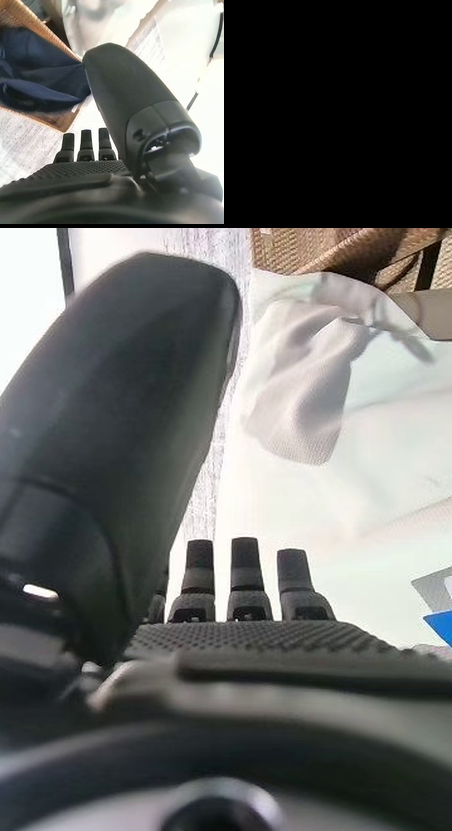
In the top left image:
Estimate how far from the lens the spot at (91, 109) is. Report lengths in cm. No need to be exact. 111 cm.
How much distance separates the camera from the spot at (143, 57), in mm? Maybe 1385 mm.
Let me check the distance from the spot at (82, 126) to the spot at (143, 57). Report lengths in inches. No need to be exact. Best guess: 34 in.
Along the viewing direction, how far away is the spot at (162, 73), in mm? 1720 mm or so.
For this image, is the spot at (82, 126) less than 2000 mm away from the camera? Yes.
